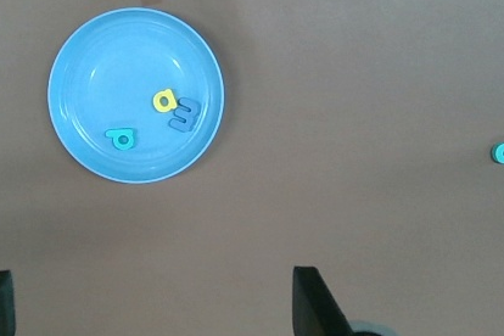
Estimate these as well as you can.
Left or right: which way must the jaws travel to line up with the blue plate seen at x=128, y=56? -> left
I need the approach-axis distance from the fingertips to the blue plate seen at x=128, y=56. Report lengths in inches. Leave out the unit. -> 15.4
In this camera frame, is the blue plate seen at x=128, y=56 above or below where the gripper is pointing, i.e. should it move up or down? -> up
